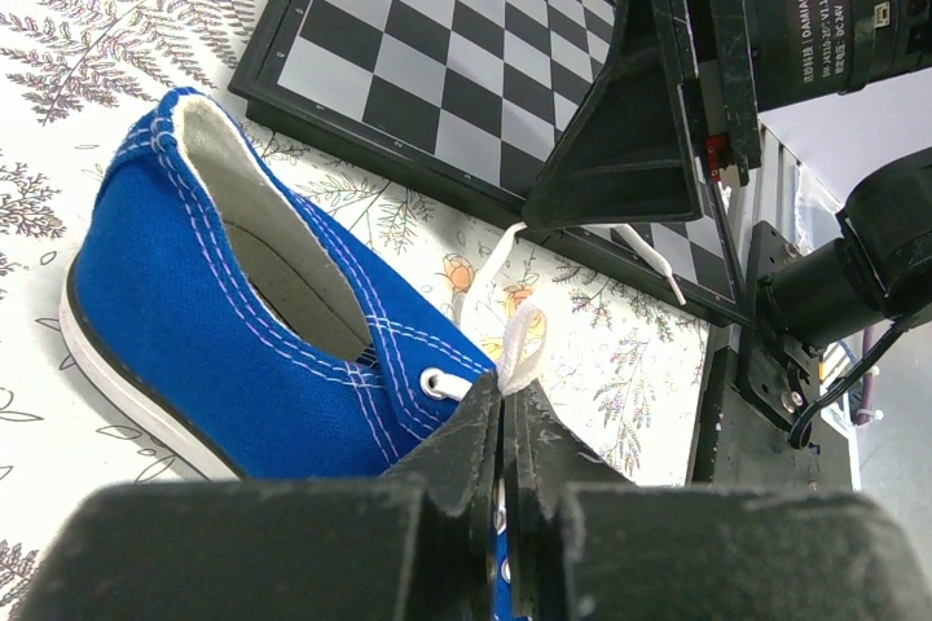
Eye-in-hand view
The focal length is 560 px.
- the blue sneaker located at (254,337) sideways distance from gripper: Left 62 mm
